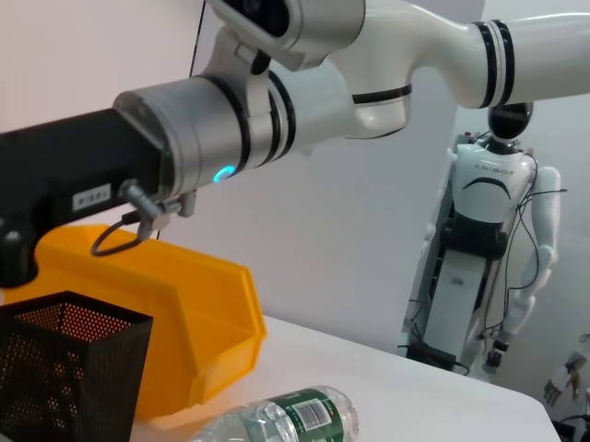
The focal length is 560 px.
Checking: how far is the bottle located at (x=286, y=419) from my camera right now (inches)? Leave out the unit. 15.6
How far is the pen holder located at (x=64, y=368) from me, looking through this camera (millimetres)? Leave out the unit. 321
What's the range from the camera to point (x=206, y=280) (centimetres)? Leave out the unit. 56.8
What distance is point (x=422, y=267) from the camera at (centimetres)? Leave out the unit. 255.1
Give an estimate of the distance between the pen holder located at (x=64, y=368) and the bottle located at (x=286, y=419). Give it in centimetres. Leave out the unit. 15.6
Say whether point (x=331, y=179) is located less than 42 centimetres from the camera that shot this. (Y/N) N.
